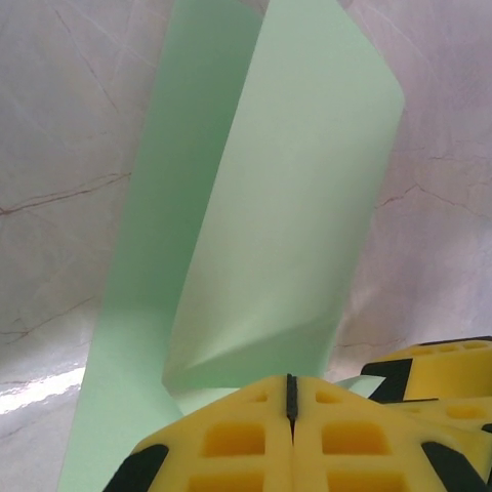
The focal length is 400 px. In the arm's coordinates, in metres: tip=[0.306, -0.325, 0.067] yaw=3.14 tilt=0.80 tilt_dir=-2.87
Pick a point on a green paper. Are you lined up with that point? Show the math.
Green paper: pixel (125, 404)
Where the gripper would land, going straight down: (187, 334)
Offset right in the image ~ -0.020 m
Offset up in the image ~ -0.016 m
Image right, in the arm's axes = (cos(yaw), sin(yaw)) = (cos(3.14), sin(3.14)) = (-1.000, 0.002)
Image up, in the arm's axes = (-sin(yaw), cos(yaw)) = (-0.002, -1.000)
Move = offset right * image right + offset up * image up = -0.020 * (-1.000, 0.002) + (-0.016) * (-0.002, -1.000) = (0.020, 0.016) m
Target = tip + move = (0.306, -0.325) + (0.020, 0.016) = (0.326, -0.309) m
Distance to move = sqrt(0.020**2 + 0.016**2) = 0.026 m
Lined up (within 0.02 m)? 0.026 >= 0.02, so no
